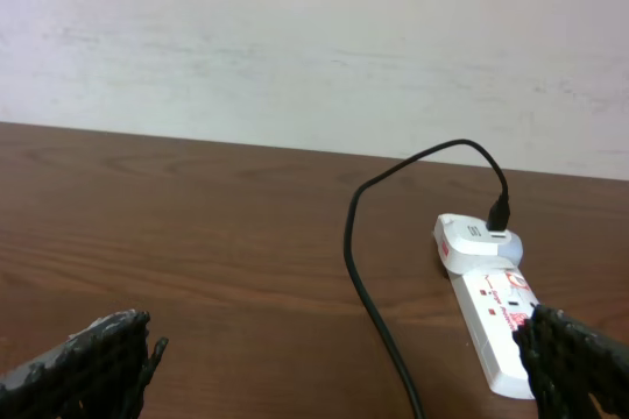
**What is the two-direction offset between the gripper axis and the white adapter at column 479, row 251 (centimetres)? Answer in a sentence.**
The gripper should go 13.1 cm to the right and 10.1 cm down.

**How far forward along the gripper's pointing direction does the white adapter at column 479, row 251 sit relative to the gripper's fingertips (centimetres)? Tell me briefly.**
About 21.3 cm along the axis.

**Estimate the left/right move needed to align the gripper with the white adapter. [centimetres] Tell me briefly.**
About 13.1 cm to the right, I think.

